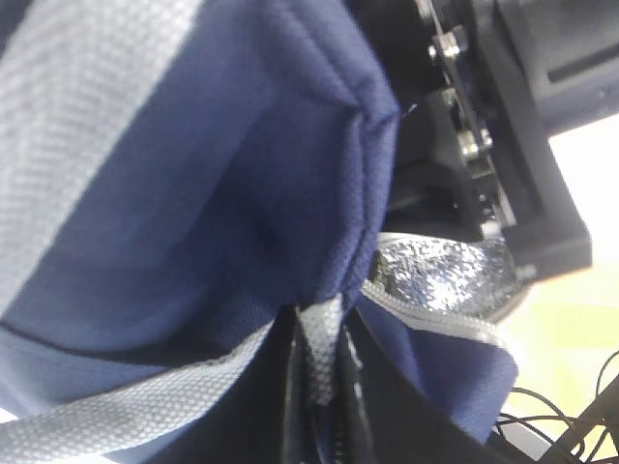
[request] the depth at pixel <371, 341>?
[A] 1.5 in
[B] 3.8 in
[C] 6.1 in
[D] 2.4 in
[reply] B
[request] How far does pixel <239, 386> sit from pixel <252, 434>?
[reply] 0.6 in.
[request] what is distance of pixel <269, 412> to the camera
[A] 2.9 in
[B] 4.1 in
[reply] A
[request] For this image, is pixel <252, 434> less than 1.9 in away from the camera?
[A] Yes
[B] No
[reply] B
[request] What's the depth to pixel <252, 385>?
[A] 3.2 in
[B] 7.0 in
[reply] A
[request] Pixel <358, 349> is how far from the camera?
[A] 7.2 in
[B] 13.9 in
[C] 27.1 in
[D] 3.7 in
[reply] D
